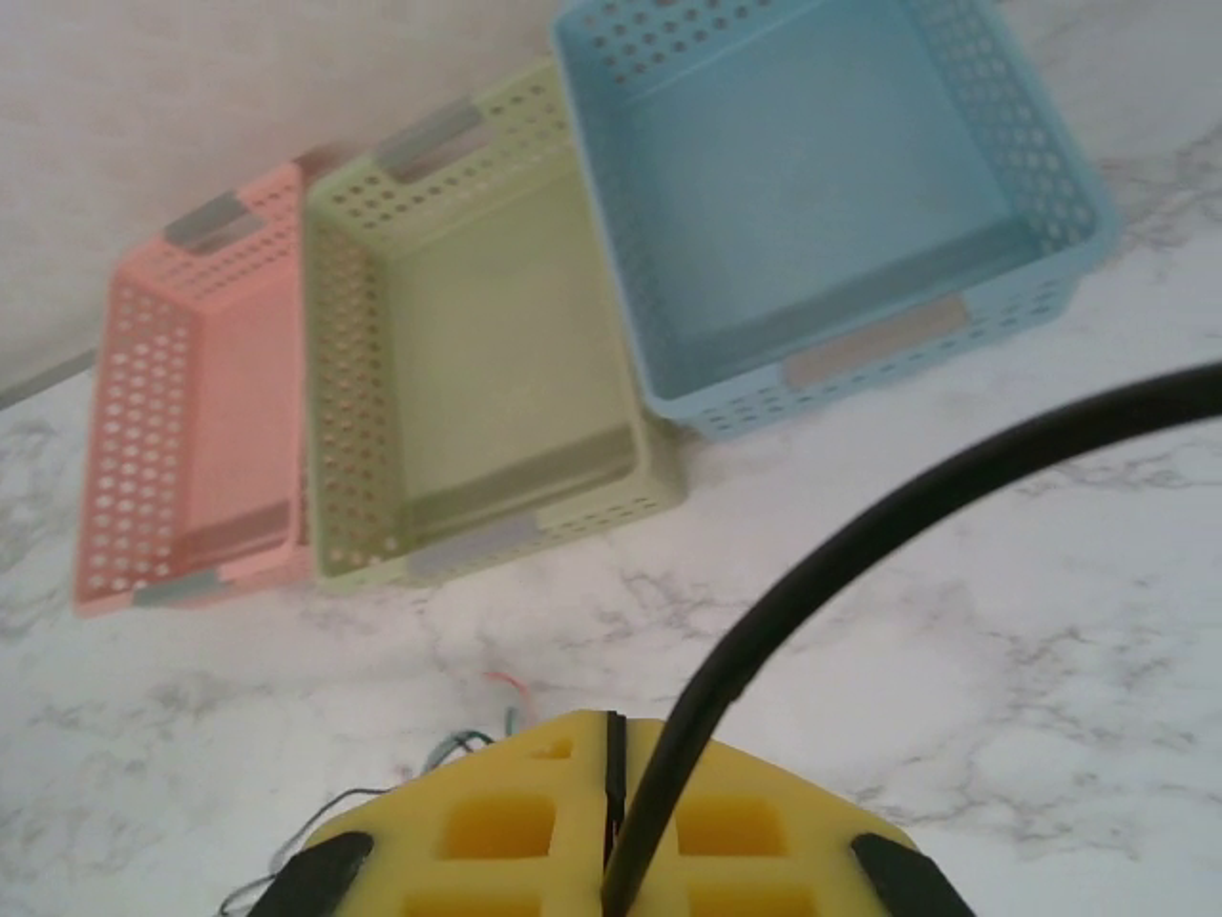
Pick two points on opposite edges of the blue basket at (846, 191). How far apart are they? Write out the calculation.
Real span ≈ 21.5 cm
Edge pixels: (604, 231), (1056, 113)
Apparent span = √((1056 − 604)² + (231 − 113)²) = 467 px
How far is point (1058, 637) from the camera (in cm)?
33.8
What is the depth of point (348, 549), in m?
0.45
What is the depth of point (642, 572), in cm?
43.1
